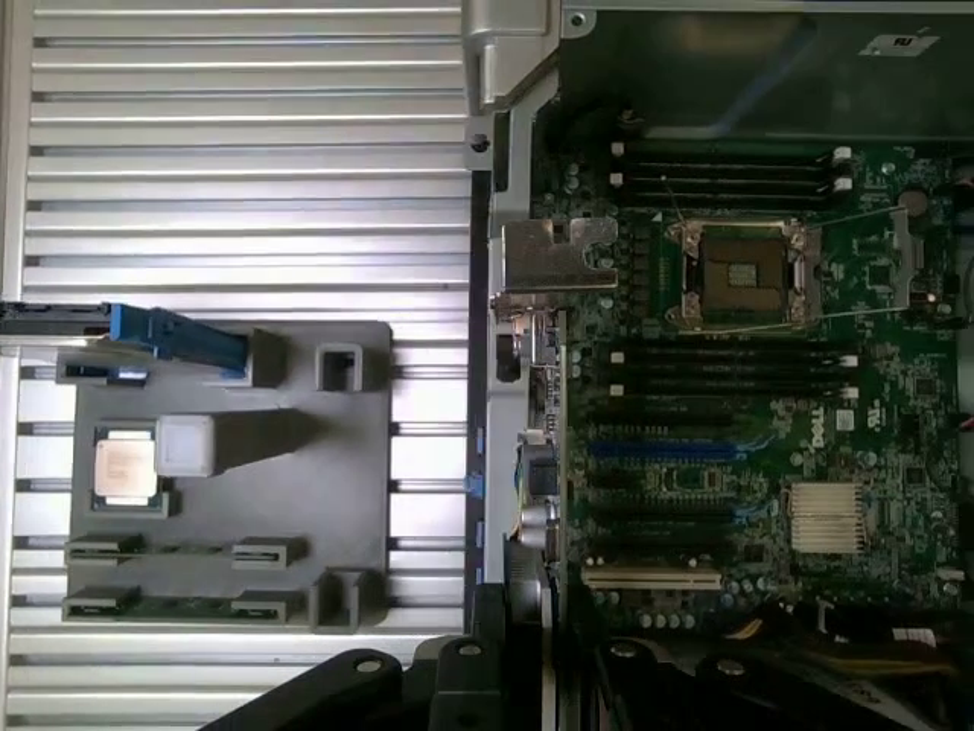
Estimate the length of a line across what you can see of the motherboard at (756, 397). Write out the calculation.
True span ≈ 30.0 cm
Opposite edges: (740, 144), (770, 598)
Span in pixels = √((770 - 740)² + (598 - 144)²) = 455 px
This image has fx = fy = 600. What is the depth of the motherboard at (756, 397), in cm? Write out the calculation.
Distance from the camera = focal length · true span / span in pixels = 600 · 30.0 / 455 = 39.6 cm
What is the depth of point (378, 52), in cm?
42.6
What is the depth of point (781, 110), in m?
0.360
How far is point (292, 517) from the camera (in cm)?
40.5
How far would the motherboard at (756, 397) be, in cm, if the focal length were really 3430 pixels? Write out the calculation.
Distance from the camera = focal length · true span / span in pixels = 3430 · 30.0 / 455 = 226.2 cm
